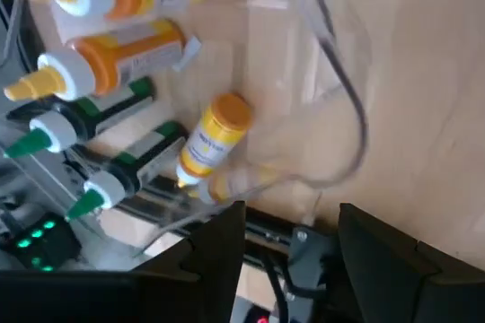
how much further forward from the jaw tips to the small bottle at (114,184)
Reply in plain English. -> The along-axis distance from the fingertips to the small bottle at (114,184) works out to 108 mm.
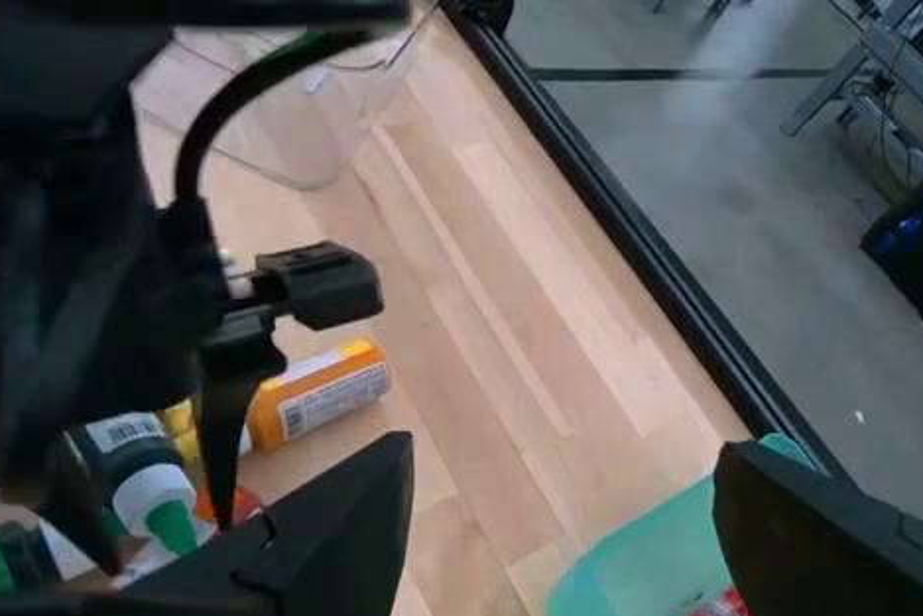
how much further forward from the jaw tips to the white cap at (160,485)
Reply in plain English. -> The along-axis distance from the fingertips to the white cap at (160,485) works out to 125 mm.
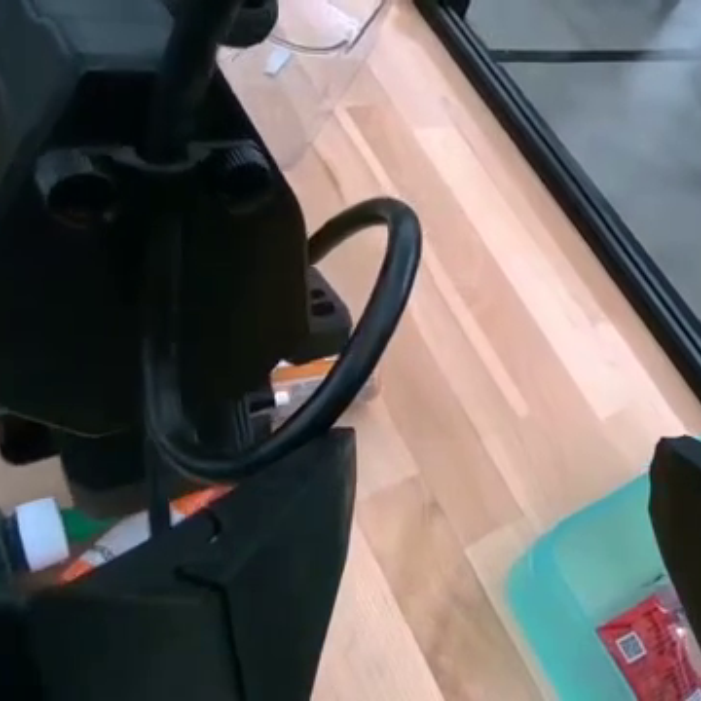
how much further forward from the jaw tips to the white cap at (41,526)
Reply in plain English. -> The along-axis distance from the fingertips to the white cap at (41,526) works out to 114 mm.
